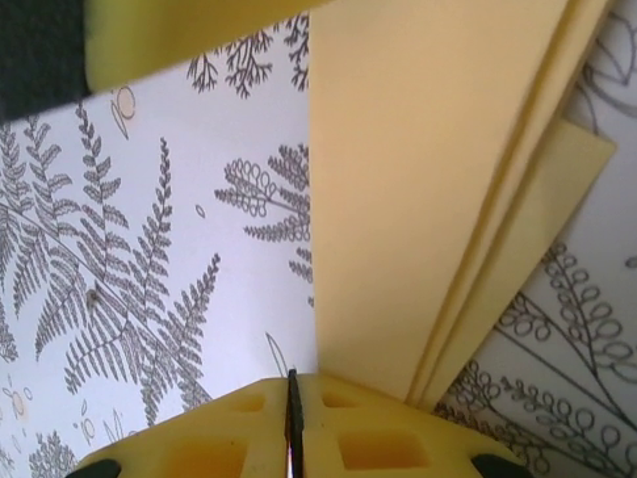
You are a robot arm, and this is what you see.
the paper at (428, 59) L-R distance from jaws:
Right: 18 millimeters.
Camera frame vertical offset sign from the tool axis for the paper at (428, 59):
Up.
